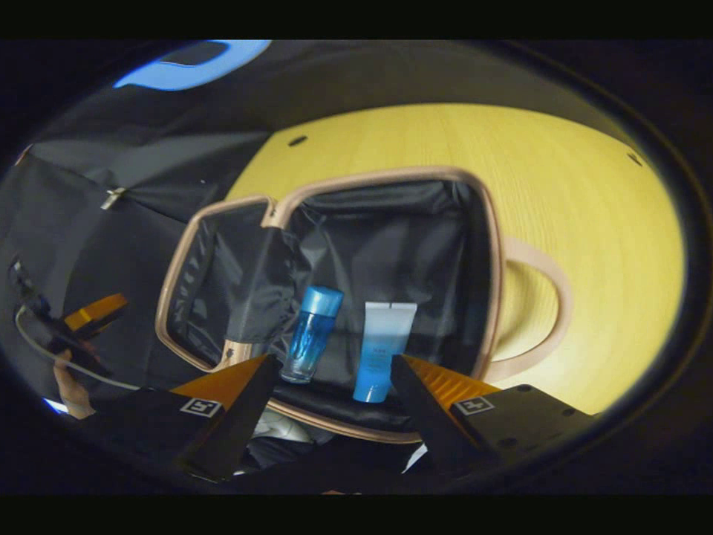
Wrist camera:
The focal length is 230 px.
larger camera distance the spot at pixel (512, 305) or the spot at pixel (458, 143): spot at pixel (458, 143)
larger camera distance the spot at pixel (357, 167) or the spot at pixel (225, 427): spot at pixel (357, 167)
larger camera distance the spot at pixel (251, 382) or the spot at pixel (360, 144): spot at pixel (360, 144)
